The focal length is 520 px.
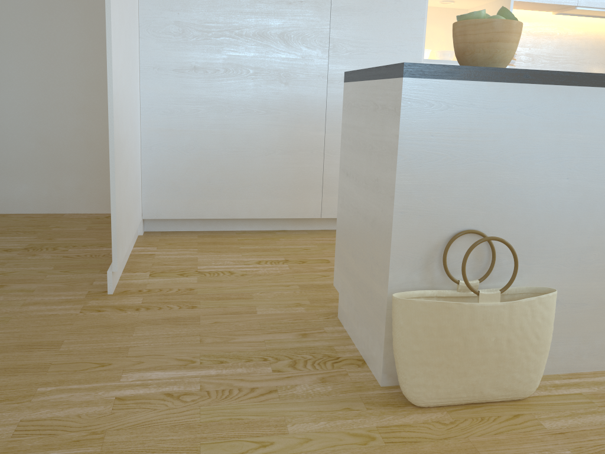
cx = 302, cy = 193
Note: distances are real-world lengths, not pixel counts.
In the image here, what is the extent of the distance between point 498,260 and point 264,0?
2126 millimetres

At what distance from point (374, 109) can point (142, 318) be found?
1.16 m

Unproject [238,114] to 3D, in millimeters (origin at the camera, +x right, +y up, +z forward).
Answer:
(-379, 475, 3119)

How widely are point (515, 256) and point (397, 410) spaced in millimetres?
536

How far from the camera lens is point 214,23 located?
9.84 ft

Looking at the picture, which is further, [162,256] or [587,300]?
[162,256]

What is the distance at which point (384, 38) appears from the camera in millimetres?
3205

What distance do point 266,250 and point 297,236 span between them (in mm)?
362

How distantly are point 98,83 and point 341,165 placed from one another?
222 cm

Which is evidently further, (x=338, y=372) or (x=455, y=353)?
(x=338, y=372)

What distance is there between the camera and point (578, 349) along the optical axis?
1.69 m

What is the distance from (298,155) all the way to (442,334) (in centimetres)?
196

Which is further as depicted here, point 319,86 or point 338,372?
point 319,86

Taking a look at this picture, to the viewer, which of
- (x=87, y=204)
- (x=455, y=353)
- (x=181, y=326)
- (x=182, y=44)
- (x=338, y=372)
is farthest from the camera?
(x=87, y=204)

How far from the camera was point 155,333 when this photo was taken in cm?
187

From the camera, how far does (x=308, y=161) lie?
10.7ft

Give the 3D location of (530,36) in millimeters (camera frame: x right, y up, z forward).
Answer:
(1753, 1209, 4013)

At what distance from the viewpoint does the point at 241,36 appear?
3.04 meters

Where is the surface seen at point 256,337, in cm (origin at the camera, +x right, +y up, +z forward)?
(-16, -51, 187)

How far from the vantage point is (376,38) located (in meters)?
3.19

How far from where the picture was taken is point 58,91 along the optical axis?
3466mm

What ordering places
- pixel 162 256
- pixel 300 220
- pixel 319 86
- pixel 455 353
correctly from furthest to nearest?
pixel 300 220
pixel 319 86
pixel 162 256
pixel 455 353

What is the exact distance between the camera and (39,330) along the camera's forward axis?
1.85 meters
